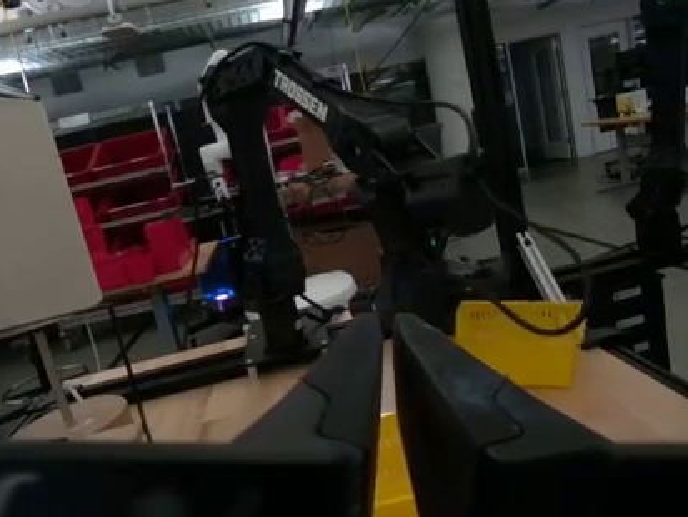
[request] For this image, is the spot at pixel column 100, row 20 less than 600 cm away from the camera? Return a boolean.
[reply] true
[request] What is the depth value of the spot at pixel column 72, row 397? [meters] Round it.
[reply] Approximately 0.77 m.
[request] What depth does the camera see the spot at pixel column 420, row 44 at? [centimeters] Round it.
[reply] It's about 459 cm away.
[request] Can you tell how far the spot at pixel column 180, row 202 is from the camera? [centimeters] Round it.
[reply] Approximately 354 cm.
